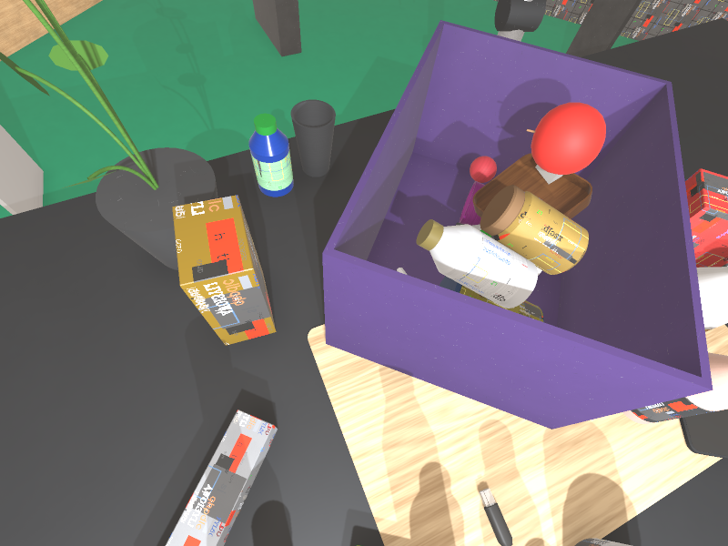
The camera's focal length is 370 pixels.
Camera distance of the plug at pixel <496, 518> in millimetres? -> Approx. 389mm.
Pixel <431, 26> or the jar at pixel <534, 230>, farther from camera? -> Pixel <431, 26>.
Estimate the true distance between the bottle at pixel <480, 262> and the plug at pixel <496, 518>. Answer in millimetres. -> Approx. 273mm.
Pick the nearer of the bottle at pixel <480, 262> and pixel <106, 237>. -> The bottle at pixel <480, 262>.
